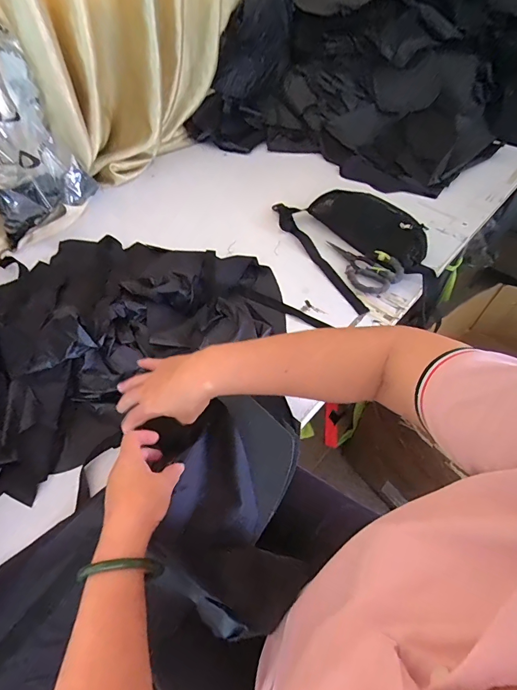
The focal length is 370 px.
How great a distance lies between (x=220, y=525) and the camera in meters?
0.44

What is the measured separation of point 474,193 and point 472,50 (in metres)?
0.57

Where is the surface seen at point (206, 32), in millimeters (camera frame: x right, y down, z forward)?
(-131, -786, 944)

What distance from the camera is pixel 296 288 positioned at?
0.75 metres

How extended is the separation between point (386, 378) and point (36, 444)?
481 mm

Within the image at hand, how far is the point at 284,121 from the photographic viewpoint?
3.562 feet

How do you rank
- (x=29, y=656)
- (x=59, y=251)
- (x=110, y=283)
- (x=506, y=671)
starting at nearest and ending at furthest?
1. (x=506, y=671)
2. (x=29, y=656)
3. (x=110, y=283)
4. (x=59, y=251)

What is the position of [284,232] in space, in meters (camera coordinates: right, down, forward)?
(0.059, -0.252, 0.839)

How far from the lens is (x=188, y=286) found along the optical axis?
66.4 centimetres

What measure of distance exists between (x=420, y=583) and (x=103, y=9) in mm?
1133

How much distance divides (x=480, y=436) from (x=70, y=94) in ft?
3.16

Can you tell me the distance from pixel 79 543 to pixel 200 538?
0.18 m

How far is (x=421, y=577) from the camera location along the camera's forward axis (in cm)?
24.4

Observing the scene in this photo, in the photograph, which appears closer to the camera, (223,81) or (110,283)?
(110,283)

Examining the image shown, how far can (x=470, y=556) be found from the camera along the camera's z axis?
0.22 m

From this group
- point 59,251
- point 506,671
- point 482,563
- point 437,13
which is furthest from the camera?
point 437,13

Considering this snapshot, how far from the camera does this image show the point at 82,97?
826 millimetres

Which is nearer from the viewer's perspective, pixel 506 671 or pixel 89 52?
pixel 506 671

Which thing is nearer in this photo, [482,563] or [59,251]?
[482,563]

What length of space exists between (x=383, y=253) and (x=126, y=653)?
2.427ft

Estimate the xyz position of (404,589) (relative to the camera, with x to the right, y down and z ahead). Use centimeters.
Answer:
(9.9, 16.6, 25.1)

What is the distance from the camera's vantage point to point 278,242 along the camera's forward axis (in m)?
0.83

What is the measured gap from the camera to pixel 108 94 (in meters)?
0.91
